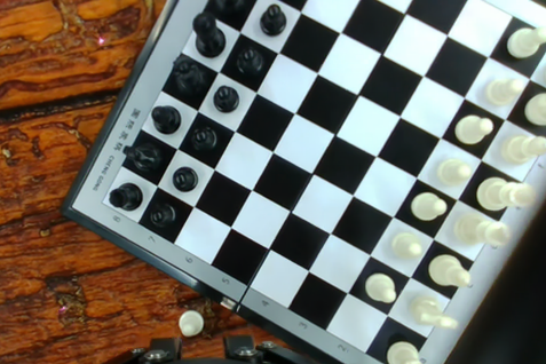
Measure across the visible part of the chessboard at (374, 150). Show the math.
Real size: about 21.3 cm
Edge pixels: (155, 27), (522, 233)
Size in the image = sqrt((522 - 155)^2 + (233 - 27)^2) = 421 px
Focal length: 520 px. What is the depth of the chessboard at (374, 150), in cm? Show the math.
Depth = focal length * real size / size in the image = 520 * 21.3 / 421 = 26.3 cm
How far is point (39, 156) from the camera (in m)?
0.30
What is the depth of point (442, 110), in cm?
25.8
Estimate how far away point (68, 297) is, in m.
0.30
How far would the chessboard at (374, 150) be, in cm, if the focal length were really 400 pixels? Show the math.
Depth = focal length * real size / size in the image = 400 * 21.3 / 421 = 20.2 cm
